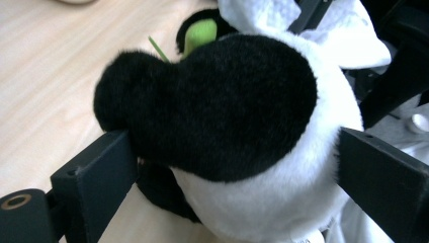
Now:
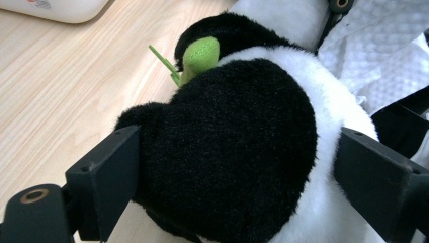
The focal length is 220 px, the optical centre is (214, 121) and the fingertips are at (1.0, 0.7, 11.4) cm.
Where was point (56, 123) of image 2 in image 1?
[44, 97]
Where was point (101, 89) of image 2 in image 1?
[95, 70]
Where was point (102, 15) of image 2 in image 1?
[99, 0]
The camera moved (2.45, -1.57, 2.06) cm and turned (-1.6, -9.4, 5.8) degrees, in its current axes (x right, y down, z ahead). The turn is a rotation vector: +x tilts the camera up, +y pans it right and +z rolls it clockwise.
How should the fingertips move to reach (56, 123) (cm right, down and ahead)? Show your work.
Same point in image 1: (44, 97)
Lens distortion: small
With the camera's turn undone = (44, 97) rotated by (1.6, 9.4, -5.8) degrees = (94, 107)
Shift in x = 94 - 56 = 38 px
Pixels from centre = 94 - 214 = -120 px
Depth = (focal length * move right - pixels from centre * move ahead) / shift = (220 * 2.45 - (-120) * 2.06) / 38 = (539 - (-247.2)) / 38 = 786.2 / 38 = 20.7 cm
Right of the camera: about -15.0 cm
Down from the camera: about 0.1 cm
Offset = (right, down, depth) - fingertips = (-15.0, 0.1, 20.7) - (1.0, 0.7, 11.4) = (-16.0, -0.6, 9.3) cm
Would the fingertips close on that exact spot? no
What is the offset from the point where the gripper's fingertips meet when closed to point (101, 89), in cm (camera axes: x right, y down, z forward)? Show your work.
Same point in image 1: (95, 70)
Lens distortion: small
With the camera's turn undone = (95, 70) rotated by (1.6, 9.4, -5.8) degrees = (133, 77)
Shift in x = 133 - 101 = 32 px
Pixels from centre = 133 - 214 = -81 px
Depth = (focal length * move right - pixels from centre * move ahead) / shift = (220 * 2.45 - (-81) * 2.06) / 32 = (539 - (-166.86)) / 32 = 705.86 / 32 = 22.1 cm
Right of the camera = (x - centre x) * depth / focal length = (101 - 214) * 22.1 / 220 = -11.4 cm
Down from the camera = (y - centre y) * depth / focal length = (89 - 121) * 22.1 / 220 = -3.2 cm
Offset = (right, down, depth) - fingertips = (-11.4, -3.2, 22.1) - (1.0, 0.7, 11.4) = (-12.4, -3.9, 10.7) cm
Would the fingertips close on that exact spot? no
